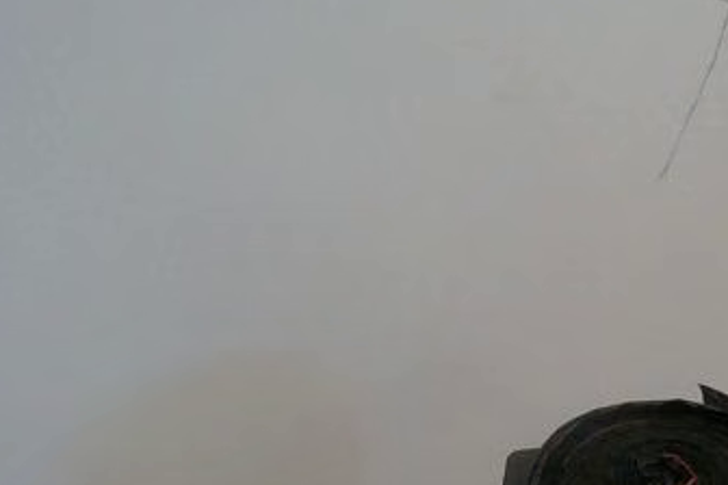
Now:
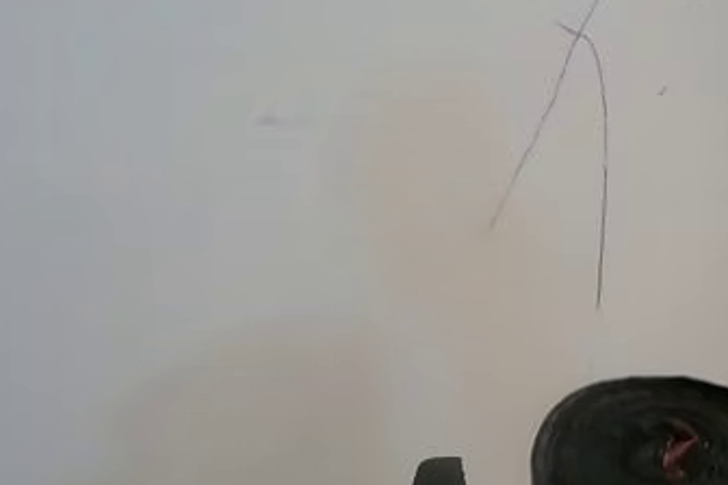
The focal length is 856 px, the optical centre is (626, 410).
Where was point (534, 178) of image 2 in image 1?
[698, 133]
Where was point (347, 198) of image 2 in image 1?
[555, 159]
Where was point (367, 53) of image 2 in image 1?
[567, 42]
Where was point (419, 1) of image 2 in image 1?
out of view
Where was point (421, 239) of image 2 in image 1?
[610, 189]
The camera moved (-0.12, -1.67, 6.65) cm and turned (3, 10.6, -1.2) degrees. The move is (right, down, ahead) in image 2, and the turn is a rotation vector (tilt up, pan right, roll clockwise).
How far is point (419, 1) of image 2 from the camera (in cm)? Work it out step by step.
Same point in image 1: out of view, so can't triangulate
Depth ≈ 27.9 cm
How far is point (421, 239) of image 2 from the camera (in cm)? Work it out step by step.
Same point in image 1: (610, 189)
Lens distortion: small
Without the rotation = (610, 189) rotated by (-3, -10.6, 1.2) degrees = (455, 230)
Disparity in x = 455 - 421 = 34 px
Pixels from centre = 455 - 626 = -171 px
Depth = (focal length · move right - pixels from centre · move ahead) / disparity = (856 · (-0.12) - (-171) · 6.65) / 34 = (-102.72 - (-1137.15)) / 34 = 1034.43 / 34 = 30.4 cm
